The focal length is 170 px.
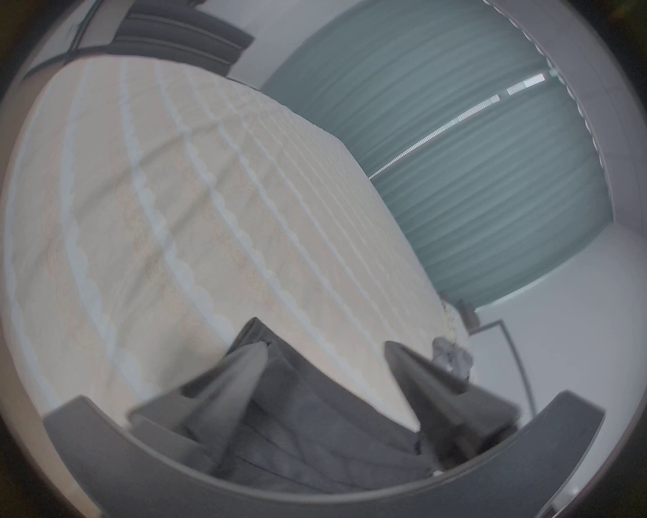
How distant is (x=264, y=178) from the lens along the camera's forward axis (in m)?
0.258

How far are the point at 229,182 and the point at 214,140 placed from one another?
8.7 cm

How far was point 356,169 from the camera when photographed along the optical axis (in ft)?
3.034

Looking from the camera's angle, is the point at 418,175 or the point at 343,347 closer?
the point at 343,347

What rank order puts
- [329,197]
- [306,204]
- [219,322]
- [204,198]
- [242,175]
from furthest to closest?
[329,197] > [306,204] > [242,175] > [204,198] > [219,322]

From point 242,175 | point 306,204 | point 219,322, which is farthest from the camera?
point 306,204

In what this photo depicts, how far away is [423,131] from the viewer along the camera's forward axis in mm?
1144

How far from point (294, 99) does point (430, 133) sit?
1.445 meters

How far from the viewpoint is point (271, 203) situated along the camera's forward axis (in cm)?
24.7

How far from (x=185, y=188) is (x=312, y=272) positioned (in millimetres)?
192

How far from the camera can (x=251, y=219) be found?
0.206 m

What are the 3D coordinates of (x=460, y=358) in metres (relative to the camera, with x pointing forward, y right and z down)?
(0.484, 0.510, 0.370)

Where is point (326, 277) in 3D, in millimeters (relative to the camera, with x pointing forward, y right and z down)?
(268, 6, 29)

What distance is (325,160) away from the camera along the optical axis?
0.550m

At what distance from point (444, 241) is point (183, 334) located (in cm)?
178.6

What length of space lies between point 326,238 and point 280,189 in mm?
119

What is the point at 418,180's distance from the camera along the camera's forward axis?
131.2 cm

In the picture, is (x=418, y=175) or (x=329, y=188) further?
(x=418, y=175)

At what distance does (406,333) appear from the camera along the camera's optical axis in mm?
407

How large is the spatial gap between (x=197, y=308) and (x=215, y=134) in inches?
10.24

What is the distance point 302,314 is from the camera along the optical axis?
0.663 ft

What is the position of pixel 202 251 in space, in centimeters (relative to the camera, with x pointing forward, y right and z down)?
(14.4, -11.2, -0.7)

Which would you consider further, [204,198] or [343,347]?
[343,347]
